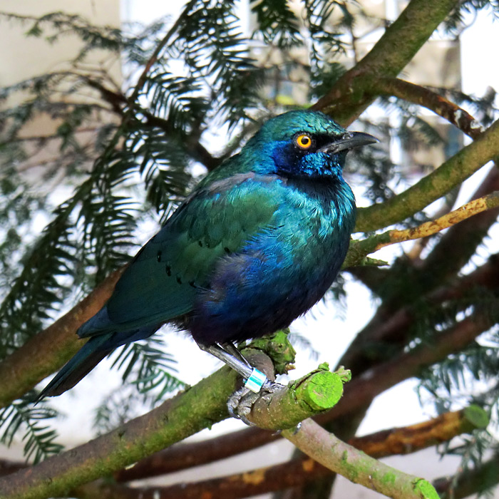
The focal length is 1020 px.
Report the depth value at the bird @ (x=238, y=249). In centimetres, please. 49.6 cm
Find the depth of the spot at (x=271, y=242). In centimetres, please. 48.8 cm
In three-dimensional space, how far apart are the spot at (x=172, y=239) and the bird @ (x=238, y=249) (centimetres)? 4.3 cm
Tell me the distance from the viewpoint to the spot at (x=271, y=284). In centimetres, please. 48.7 cm
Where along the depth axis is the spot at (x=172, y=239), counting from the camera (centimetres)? 52.2 cm
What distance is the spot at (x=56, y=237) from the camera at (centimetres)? 55.8 cm
